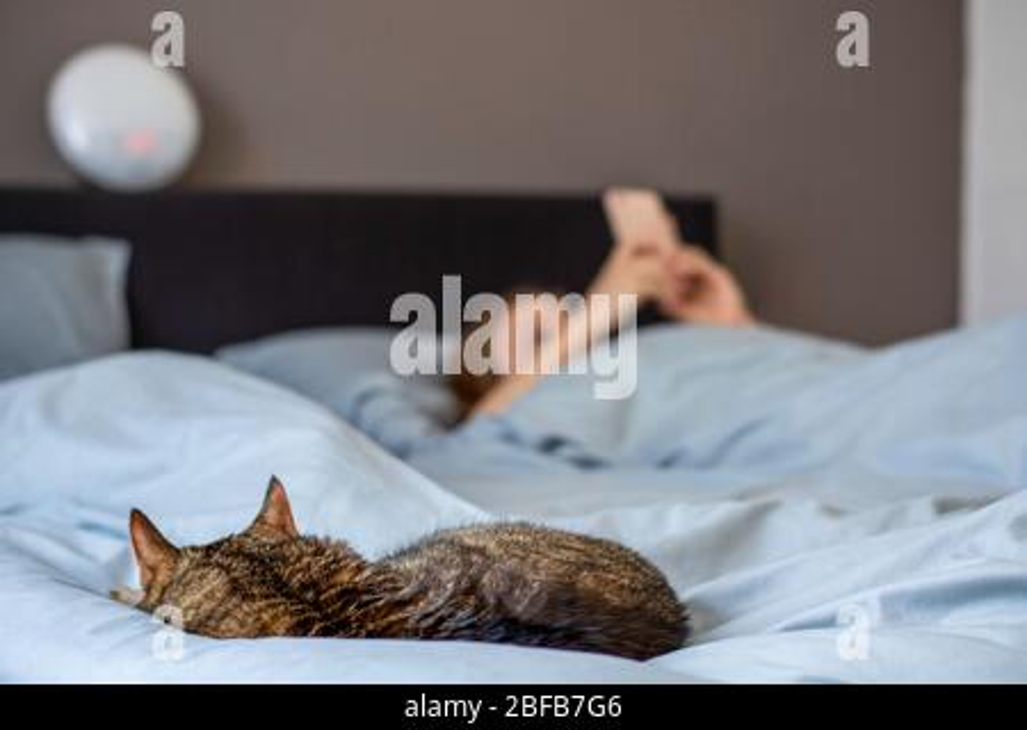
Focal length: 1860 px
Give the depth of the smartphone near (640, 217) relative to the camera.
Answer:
Roughly 2.92 metres.
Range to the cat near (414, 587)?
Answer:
Roughly 1.47 metres.
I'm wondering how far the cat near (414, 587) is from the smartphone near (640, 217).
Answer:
Roughly 1.54 metres.
